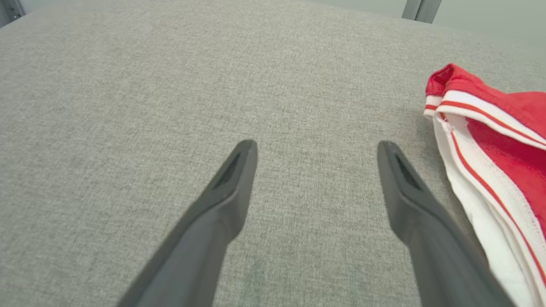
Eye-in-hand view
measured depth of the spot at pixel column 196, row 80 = 0.238 m
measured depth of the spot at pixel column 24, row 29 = 0.299 m
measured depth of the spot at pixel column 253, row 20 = 0.318 m
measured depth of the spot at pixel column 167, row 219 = 0.165 m
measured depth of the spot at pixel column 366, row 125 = 0.212 m
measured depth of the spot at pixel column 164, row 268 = 0.066 m
